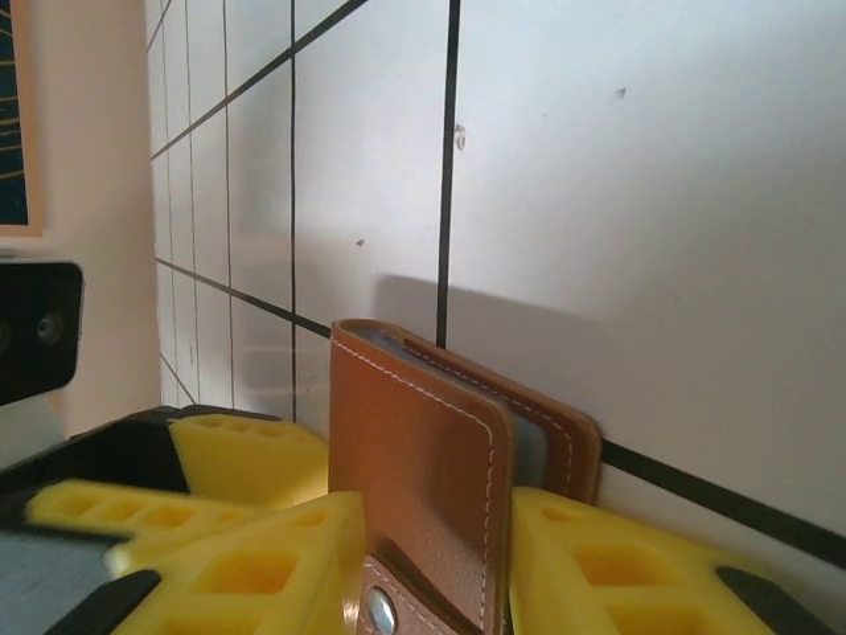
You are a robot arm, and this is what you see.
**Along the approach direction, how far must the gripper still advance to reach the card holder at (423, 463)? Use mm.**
around 8 mm

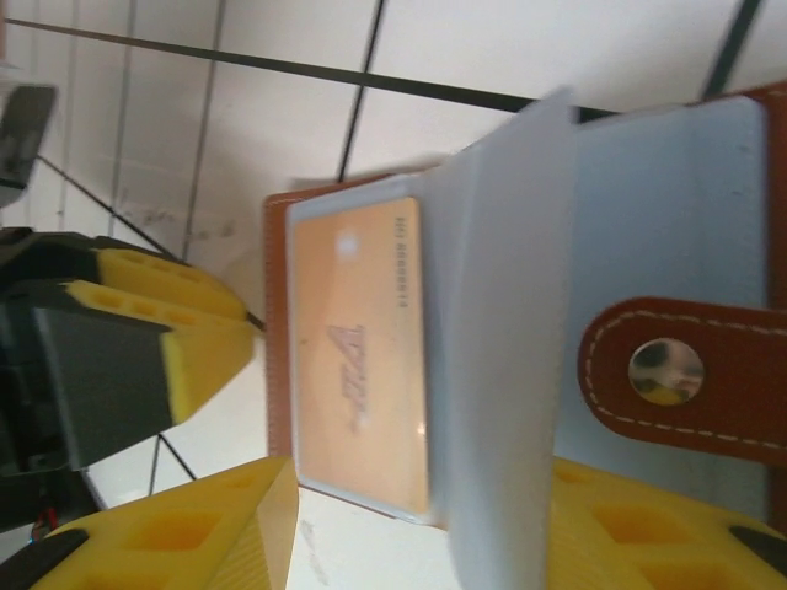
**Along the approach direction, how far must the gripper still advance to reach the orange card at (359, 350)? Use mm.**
around 53 mm

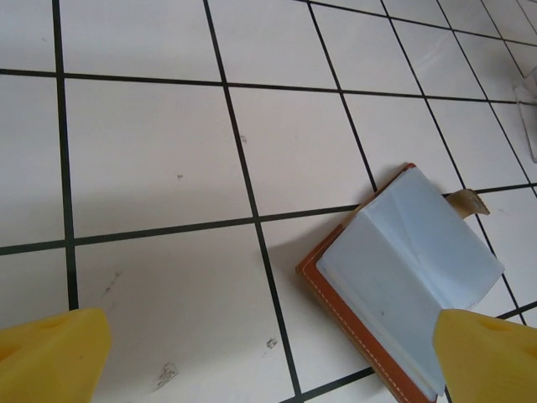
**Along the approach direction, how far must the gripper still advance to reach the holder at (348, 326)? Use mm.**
around 57 mm

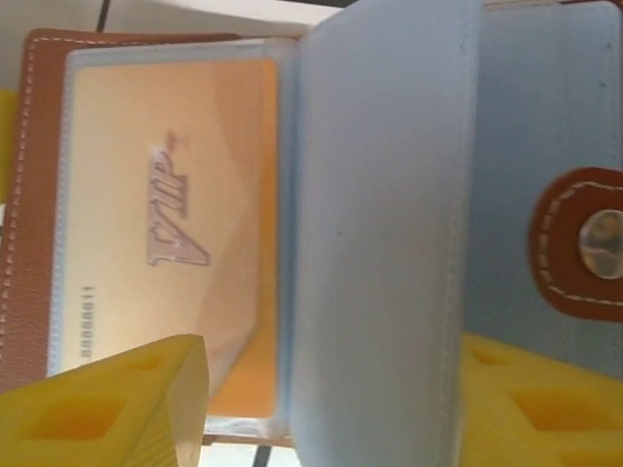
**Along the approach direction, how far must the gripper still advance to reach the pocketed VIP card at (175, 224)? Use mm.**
around 43 mm

